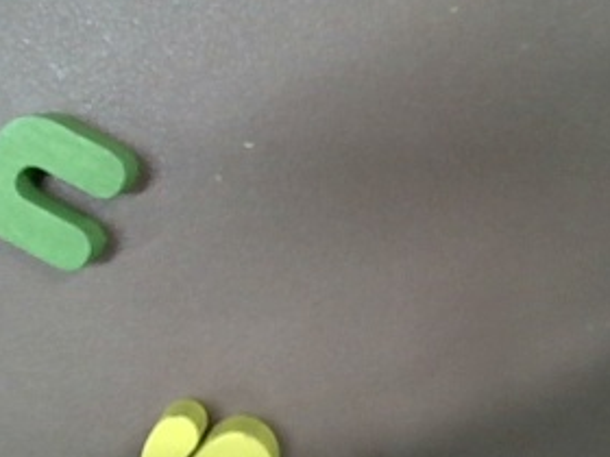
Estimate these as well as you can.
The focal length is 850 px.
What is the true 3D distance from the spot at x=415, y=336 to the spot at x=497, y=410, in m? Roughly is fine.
0.02 m

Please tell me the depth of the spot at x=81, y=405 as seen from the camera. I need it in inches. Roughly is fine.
6 in

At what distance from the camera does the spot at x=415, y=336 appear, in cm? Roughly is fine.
15 cm

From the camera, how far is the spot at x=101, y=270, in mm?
155 mm

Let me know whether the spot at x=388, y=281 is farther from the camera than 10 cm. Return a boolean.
True

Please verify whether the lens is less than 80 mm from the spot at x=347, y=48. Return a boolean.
False

